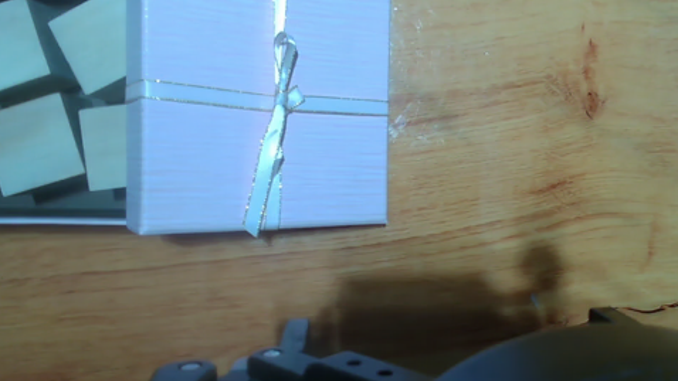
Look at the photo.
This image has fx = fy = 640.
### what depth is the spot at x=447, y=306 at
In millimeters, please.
Approximately 432mm.

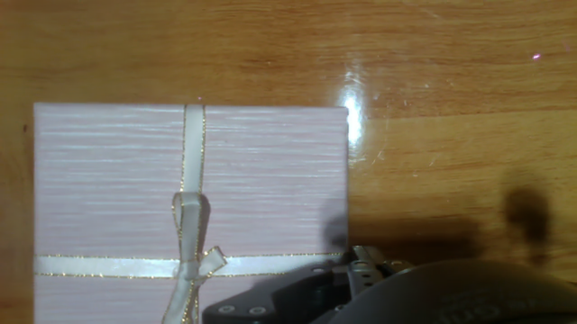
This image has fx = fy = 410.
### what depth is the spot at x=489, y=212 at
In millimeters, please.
Approximately 264mm.

